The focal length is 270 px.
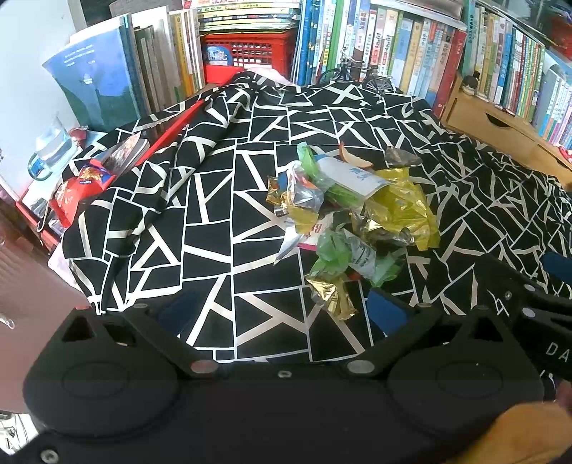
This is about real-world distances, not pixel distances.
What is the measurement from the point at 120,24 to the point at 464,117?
2.237 ft

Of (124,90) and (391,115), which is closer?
(124,90)

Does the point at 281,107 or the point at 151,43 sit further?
the point at 281,107

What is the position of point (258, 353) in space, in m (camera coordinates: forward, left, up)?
(0.265, 0.028, -0.139)

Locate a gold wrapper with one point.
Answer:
(331,296)

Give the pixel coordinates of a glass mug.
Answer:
[49, 150]

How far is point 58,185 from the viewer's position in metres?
0.30

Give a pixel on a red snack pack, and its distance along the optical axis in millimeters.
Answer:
(82,182), 292 millimeters

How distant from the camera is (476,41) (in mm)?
353

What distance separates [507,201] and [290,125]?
0.45 meters

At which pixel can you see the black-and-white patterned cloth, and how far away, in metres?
(200,228), 0.351 metres

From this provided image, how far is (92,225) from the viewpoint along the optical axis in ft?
0.93

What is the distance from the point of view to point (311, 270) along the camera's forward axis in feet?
0.99

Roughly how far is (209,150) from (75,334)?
15.22 inches

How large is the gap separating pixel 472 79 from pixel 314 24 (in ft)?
1.17

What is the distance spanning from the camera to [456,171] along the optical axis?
41.8 centimetres

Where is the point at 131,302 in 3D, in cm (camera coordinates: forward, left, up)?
(29.1, 19.5, -10.0)

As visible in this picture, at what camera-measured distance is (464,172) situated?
417 millimetres

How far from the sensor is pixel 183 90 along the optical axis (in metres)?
0.52

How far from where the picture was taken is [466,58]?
0.39m

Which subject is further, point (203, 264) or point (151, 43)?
point (151, 43)
